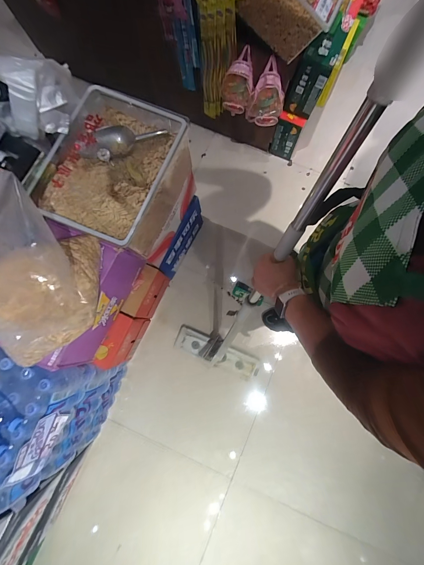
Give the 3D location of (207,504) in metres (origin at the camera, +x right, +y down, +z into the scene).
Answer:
(-0.012, 0.989, 1.257)

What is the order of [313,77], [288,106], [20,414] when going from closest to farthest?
[20,414] < [313,77] < [288,106]

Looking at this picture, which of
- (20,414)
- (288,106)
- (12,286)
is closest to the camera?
(12,286)

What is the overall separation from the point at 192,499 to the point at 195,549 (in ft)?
0.623

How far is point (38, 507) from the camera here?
0.972 metres

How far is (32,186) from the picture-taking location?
0.703 metres

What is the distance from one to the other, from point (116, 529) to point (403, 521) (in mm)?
1276

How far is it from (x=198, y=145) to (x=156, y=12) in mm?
599

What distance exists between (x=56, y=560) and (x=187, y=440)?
664mm

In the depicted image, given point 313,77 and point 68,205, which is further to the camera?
point 313,77

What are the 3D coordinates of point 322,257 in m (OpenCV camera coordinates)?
(0.209, -0.049, 0.476)

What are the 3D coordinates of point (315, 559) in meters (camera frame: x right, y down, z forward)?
(0.463, 1.207, 1.203)

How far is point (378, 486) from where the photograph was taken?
4.033 feet

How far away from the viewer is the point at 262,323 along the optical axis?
4.279 feet

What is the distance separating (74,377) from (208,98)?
129.5 centimetres

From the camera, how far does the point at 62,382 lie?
81.5cm

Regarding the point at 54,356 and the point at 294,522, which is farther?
the point at 294,522

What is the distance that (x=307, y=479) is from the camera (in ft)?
4.115

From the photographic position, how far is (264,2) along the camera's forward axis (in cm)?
76.1

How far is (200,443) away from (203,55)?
5.736 ft

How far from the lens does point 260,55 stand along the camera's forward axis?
929 millimetres

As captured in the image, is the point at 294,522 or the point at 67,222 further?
the point at 294,522

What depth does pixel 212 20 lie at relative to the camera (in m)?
0.884
